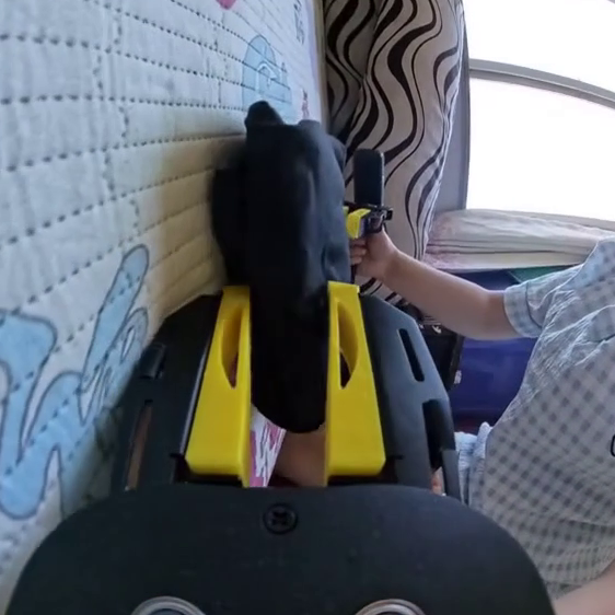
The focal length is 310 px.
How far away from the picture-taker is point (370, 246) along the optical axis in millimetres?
465

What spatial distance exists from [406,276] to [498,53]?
1.34 meters

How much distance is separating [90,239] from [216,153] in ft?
0.25

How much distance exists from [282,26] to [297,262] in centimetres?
22.7

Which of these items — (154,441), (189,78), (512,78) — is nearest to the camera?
(154,441)

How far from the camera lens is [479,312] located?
0.48 metres

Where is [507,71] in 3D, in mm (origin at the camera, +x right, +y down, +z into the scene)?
(914, -1013, 939)

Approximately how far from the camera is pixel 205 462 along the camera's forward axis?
2.48 inches

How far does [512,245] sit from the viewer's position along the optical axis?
1017mm

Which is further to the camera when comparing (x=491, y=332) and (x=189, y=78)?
(x=491, y=332)

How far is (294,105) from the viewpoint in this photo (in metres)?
0.25

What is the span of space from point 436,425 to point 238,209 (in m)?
0.10

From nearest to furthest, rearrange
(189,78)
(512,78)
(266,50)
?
(189,78), (266,50), (512,78)

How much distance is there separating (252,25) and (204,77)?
0.08 meters

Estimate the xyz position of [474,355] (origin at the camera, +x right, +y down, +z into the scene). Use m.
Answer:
(0.499, 0.149, 0.846)

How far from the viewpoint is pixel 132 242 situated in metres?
0.08

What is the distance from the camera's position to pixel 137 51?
0.189ft

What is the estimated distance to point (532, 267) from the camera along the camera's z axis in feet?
3.24

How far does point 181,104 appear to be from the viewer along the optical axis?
0.277 ft

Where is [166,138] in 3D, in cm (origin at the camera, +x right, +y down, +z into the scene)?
(-4.5, -5.3, 8.2)

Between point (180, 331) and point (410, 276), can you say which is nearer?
point (180, 331)

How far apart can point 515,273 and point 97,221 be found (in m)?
1.26
